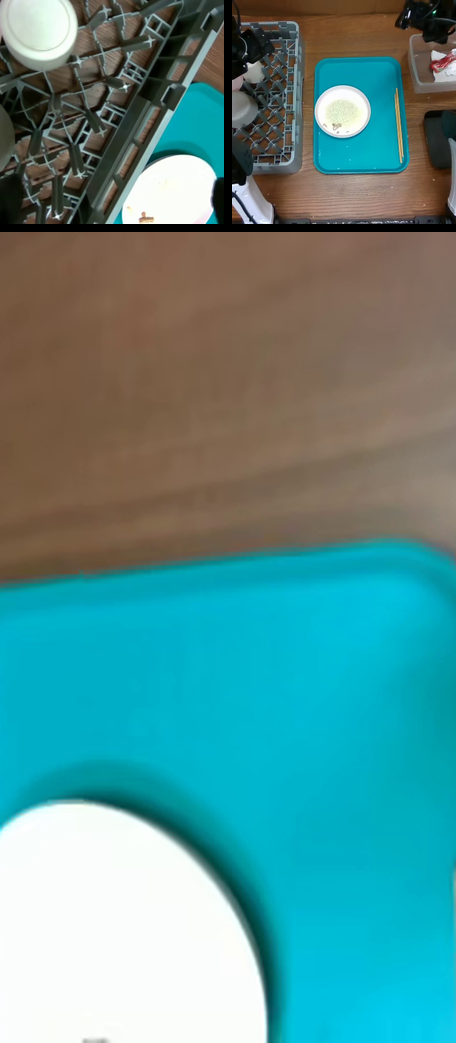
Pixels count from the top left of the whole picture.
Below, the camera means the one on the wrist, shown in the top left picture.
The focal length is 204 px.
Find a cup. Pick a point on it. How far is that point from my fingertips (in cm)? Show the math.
Where the fingertips would meet: at (116, 185), depth ≈ 9.5 cm
Cup: at (38, 31), depth ≈ 15.3 cm
Ahead = object depth - fingertip depth = 15.3 - 9.5 = 5.8 cm
Right of the fingertips ≈ -6.0 cm
Down from the fingertips ≈ -9.5 cm
Straight-line distance = √(ahead² + right² + down²) = √(5.8² + (-6.0)² + (-9.5)²) = 12.6 cm
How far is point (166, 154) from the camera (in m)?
0.35
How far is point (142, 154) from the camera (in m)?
0.23
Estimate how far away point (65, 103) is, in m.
0.27
